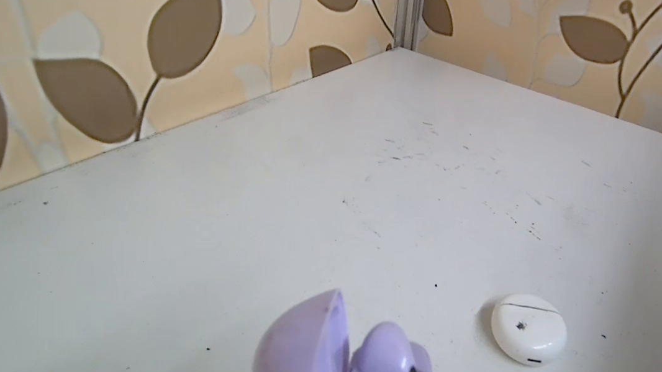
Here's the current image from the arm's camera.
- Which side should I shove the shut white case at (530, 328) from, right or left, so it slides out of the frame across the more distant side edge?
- right
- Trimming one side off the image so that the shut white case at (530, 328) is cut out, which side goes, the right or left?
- right
